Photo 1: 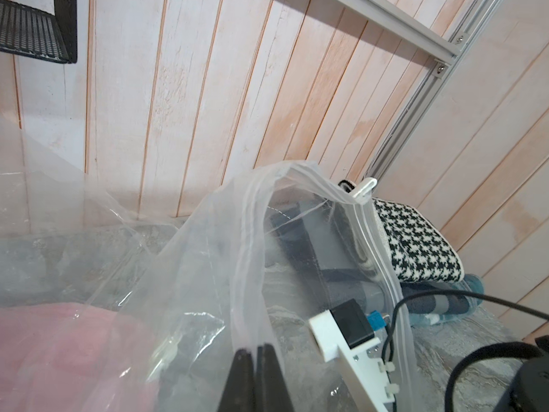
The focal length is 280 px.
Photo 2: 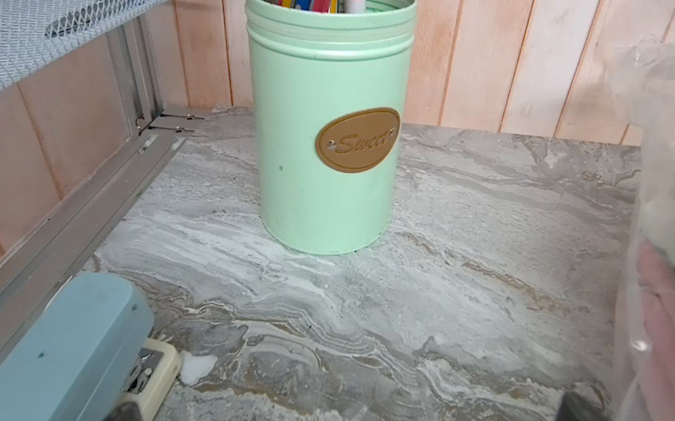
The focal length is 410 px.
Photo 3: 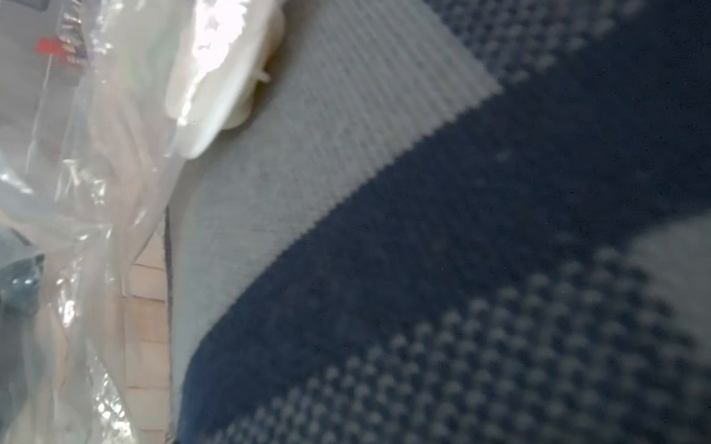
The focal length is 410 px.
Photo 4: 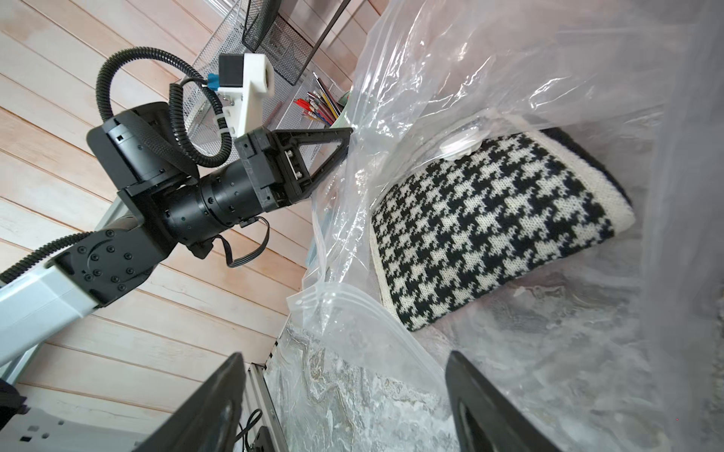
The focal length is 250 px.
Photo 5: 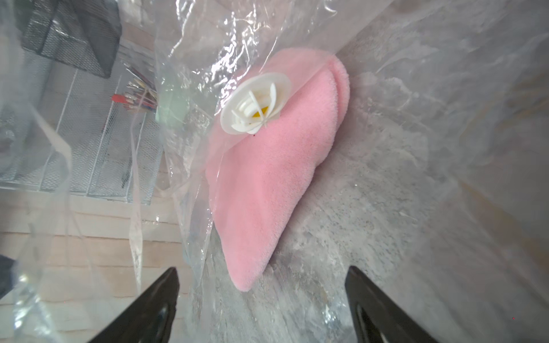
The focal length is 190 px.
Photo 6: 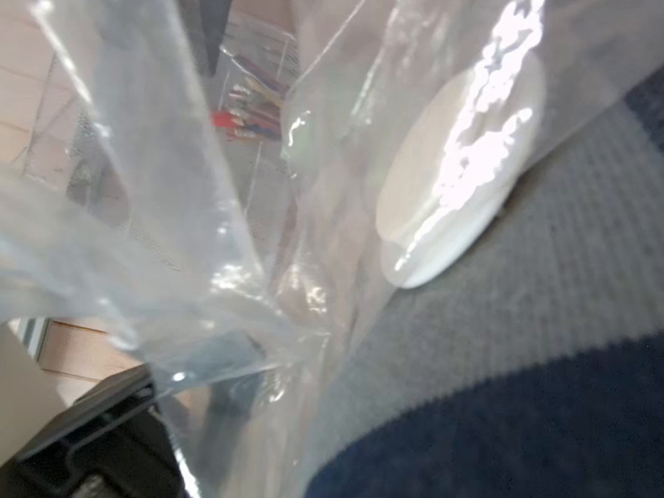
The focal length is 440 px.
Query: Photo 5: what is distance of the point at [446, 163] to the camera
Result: 104 mm
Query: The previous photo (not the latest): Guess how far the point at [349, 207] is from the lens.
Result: 150 mm
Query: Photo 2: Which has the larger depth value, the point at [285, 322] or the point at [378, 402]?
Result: the point at [285, 322]
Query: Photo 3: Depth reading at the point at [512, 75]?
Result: 56 mm
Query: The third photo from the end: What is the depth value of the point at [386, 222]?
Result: 325 mm
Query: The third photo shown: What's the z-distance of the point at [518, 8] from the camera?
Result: 56 mm
